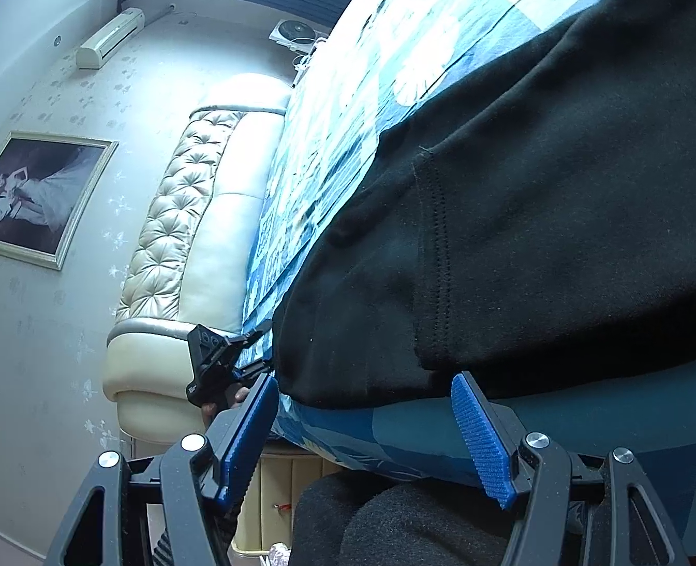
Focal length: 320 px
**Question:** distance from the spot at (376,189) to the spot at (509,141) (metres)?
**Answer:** It comes to 0.153 metres.

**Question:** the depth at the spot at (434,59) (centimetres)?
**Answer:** About 26.1 centimetres from the camera.

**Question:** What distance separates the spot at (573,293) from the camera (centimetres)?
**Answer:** Its depth is about 8.9 centimetres.

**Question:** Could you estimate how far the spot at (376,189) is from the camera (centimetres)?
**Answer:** Somewhere near 27.3 centimetres.

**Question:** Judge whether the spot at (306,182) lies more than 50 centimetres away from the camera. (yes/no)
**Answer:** yes

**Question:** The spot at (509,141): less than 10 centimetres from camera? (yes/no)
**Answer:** no

